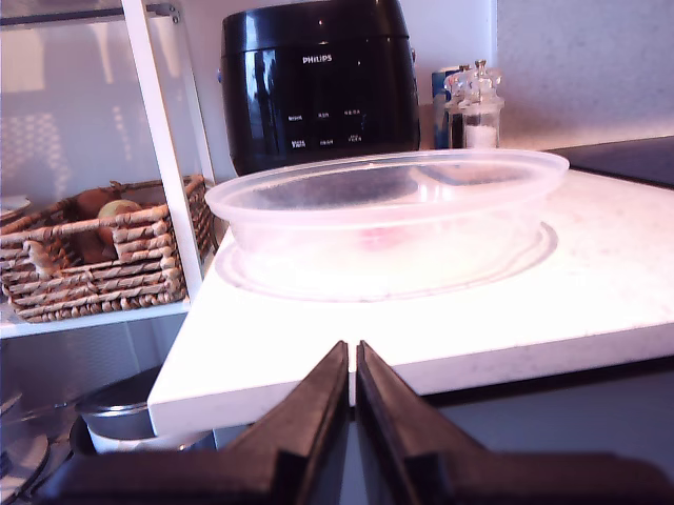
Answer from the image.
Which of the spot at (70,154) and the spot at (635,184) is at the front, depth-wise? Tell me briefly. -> The closer one is the spot at (635,184).
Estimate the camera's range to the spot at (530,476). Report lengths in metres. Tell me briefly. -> It's 0.053 m away.
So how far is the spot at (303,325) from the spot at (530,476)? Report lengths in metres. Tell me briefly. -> Best guess: 0.220 m.
